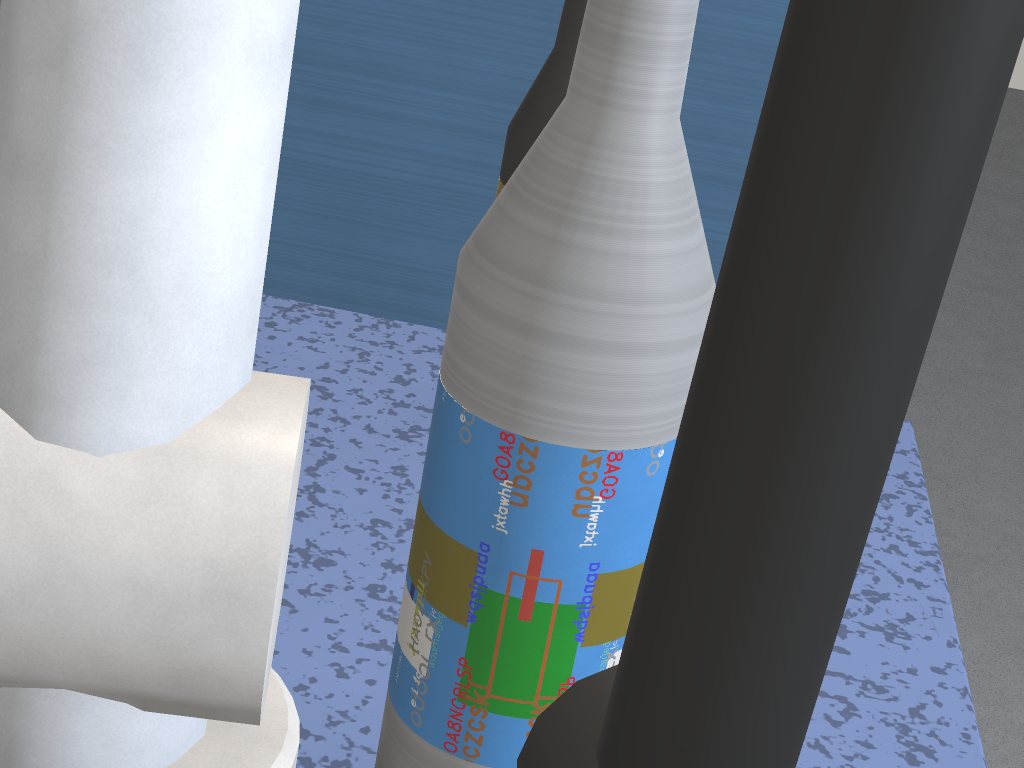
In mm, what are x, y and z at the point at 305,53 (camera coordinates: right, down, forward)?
(-128, -205, 1152)

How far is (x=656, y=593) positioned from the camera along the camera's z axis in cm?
41.8

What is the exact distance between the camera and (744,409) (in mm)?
390

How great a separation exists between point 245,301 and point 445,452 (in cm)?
7.4

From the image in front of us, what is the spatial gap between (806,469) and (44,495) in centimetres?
20.8

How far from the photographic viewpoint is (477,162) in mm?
1168

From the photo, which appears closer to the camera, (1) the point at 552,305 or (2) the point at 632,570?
(1) the point at 552,305

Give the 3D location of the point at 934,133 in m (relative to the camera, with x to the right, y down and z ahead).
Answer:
(0.082, -0.049, 0.361)

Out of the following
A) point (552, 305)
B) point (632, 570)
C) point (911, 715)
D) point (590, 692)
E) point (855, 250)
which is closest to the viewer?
point (855, 250)

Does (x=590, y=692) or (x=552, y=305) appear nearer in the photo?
(x=590, y=692)

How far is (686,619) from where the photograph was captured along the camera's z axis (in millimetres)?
411

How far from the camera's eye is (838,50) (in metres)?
0.360

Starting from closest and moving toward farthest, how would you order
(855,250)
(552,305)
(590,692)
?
(855,250)
(590,692)
(552,305)

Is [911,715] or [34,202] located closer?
[34,202]

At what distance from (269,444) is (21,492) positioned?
0.216ft

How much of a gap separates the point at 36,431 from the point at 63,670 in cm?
6.6

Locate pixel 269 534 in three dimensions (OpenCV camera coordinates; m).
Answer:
(-0.064, 0.040, 0.491)

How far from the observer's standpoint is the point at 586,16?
49.9 cm

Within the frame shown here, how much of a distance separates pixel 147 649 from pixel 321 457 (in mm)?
315

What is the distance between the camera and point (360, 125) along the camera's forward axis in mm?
1167

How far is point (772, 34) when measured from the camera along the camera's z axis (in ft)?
3.664

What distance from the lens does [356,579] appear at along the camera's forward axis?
0.721 meters

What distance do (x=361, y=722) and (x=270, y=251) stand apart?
2.017 feet
